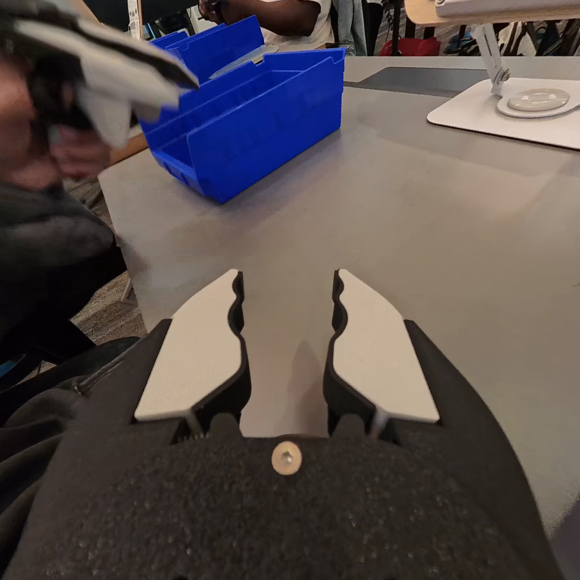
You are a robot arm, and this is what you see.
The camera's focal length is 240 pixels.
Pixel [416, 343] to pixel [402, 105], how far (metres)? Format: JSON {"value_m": 0.523}
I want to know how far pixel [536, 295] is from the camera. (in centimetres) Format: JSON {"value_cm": 18.6}
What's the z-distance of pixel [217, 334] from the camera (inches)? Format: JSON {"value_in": 3.3}
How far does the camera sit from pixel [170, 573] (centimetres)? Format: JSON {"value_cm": 3.6}
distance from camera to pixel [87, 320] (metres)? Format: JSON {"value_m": 1.353}
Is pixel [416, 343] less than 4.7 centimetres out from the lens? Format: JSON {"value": false}
